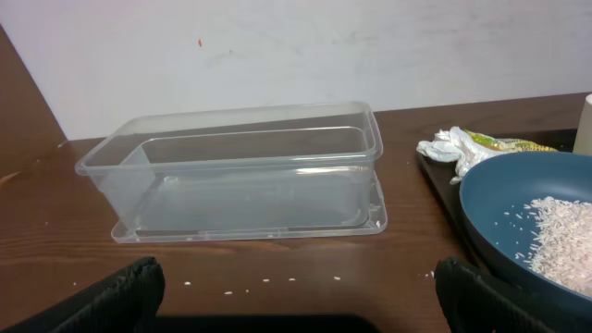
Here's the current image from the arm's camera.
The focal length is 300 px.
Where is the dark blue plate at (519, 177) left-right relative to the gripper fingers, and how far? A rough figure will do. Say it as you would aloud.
right: twenty-five centimetres

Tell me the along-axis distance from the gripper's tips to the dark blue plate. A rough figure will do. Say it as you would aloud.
twenty-three centimetres

